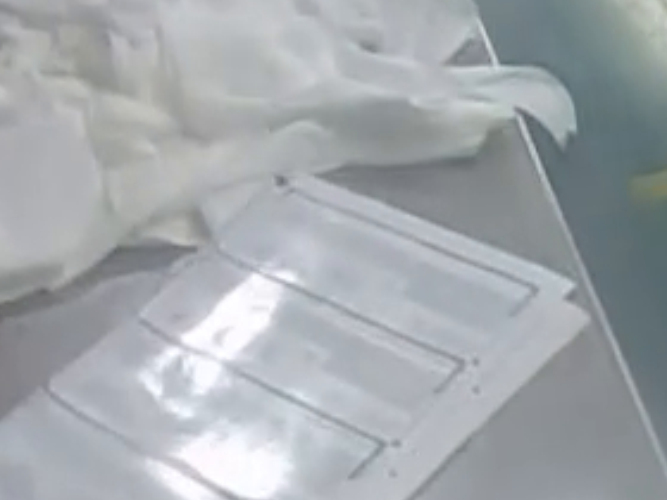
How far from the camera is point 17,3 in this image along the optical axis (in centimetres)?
71.5

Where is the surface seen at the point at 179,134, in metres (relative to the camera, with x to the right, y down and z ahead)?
(-0.065, -0.049, 0.630)

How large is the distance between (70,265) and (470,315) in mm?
182

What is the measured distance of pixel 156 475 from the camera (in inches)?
19.84

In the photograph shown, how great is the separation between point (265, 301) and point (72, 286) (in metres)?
0.098

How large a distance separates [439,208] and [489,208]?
0.020 m

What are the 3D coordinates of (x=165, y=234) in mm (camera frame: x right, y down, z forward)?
(-68, -7, 610)

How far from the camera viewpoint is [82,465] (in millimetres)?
515

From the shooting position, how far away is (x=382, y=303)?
1.766 feet

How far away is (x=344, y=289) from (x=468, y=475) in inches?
4.16

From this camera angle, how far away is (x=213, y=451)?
505 mm

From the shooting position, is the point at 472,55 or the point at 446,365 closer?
the point at 446,365

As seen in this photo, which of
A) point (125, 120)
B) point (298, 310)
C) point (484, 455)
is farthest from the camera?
point (125, 120)

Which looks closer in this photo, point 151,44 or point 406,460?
point 406,460

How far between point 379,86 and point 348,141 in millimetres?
27

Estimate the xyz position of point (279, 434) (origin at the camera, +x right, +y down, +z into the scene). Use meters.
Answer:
(-0.018, 0.062, 0.503)

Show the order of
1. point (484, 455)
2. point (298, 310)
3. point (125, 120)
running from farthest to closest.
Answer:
point (125, 120), point (298, 310), point (484, 455)

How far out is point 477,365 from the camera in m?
0.505

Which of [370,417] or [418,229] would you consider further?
[418,229]

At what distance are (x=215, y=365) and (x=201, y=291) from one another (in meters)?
0.037

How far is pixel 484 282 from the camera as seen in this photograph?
53.6cm

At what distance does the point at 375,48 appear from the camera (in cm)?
66.2

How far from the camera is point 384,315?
1.755ft
